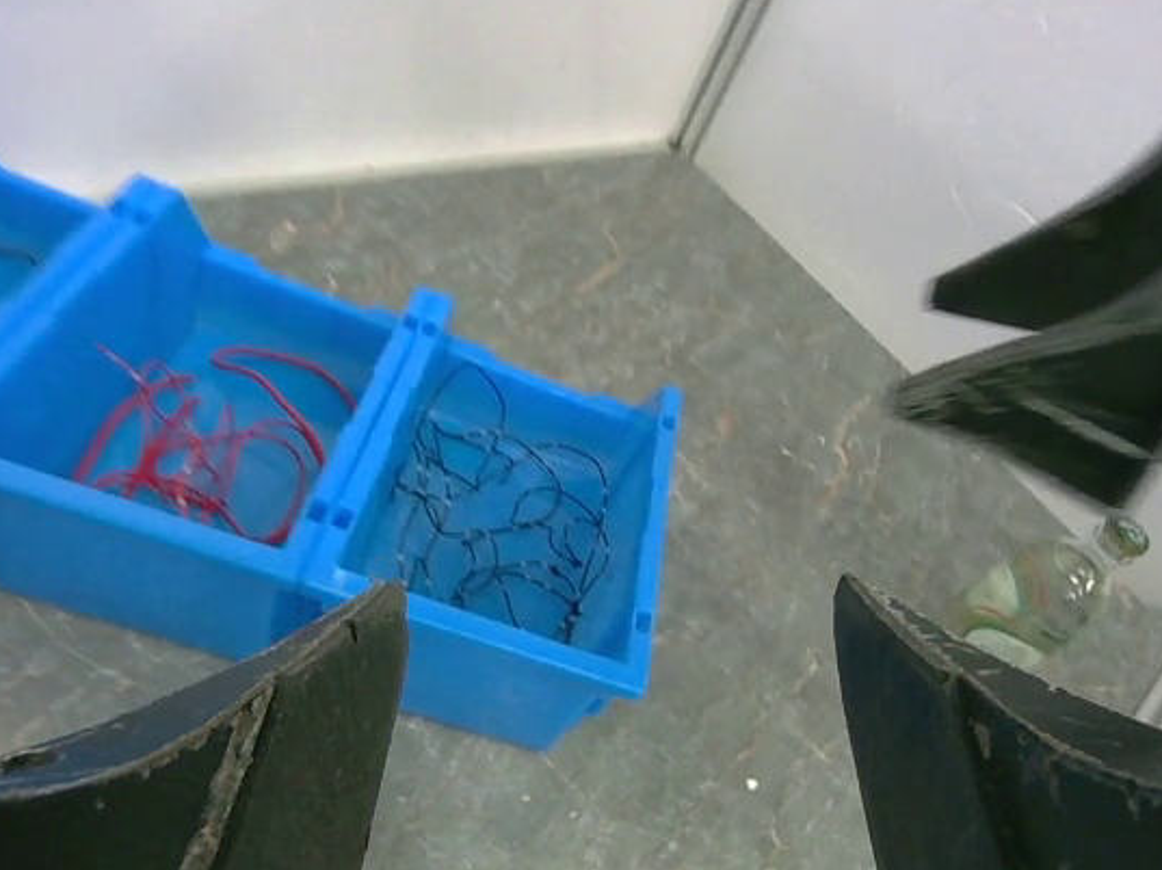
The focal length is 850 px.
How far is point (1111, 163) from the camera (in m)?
0.702
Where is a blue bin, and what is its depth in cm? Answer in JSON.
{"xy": [509, 492], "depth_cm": 54.3}
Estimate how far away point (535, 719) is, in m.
0.418
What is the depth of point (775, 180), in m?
0.922
